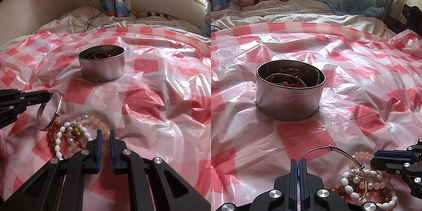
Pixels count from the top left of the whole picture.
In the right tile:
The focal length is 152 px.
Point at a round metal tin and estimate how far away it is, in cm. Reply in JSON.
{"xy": [290, 96], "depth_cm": 17.8}
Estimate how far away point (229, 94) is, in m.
0.207
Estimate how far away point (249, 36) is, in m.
0.351
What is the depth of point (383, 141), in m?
0.193
